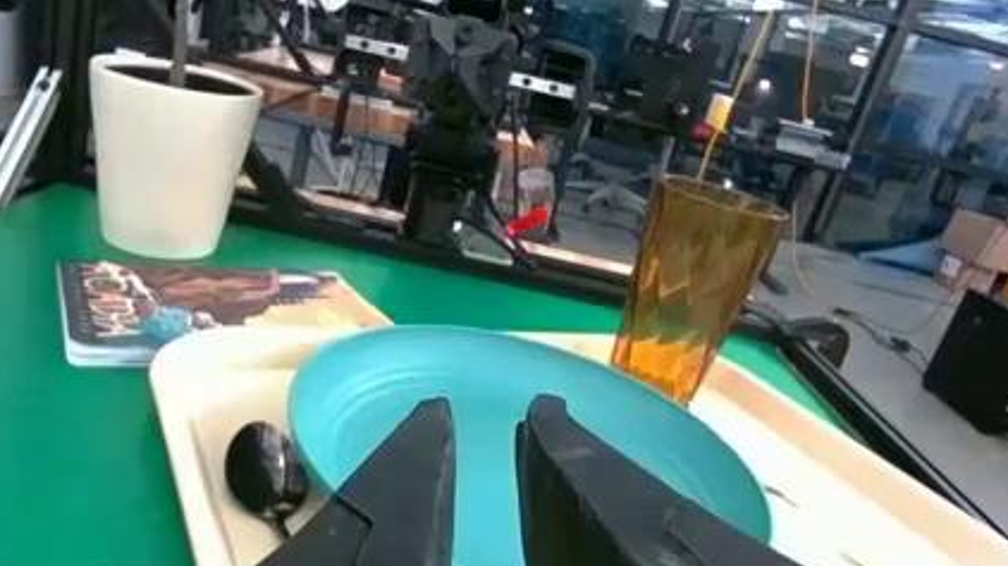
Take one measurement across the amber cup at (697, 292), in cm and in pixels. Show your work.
Actual span ≈ 7.2 cm
Edges: (636, 272), (740, 307)
Apparent span = √((740 − 636)² + (307 − 272)²) = 110 px
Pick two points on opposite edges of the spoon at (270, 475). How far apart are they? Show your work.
Actual span ≈ 3.4 cm
Edges: (245, 508), (292, 448)
Apparent span = √((292 − 245)² + (508 − 448)²) = 76 px
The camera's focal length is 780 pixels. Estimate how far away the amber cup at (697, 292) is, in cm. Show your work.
Distance from the camera = focal length × actual span ÷ apparent span = 780 × 7.2 ÷ 110 = 51.1 cm
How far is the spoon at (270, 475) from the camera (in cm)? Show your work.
Distance from the camera = focal length × actual span ÷ apparent span = 780 × 3.4 ÷ 76 = 34.9 cm
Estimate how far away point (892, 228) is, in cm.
467.3
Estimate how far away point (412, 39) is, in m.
0.556
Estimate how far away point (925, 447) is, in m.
2.639
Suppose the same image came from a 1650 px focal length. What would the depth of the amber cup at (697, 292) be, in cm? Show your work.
Distance from the camera = focal length × actual span ÷ apparent span = 1650 × 7.2 ÷ 110 = 108.0 cm
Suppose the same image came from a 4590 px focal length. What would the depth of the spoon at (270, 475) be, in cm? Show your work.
Distance from the camera = focal length × actual span ÷ apparent span = 4590 × 3.4 ÷ 76 = 205.3 cm
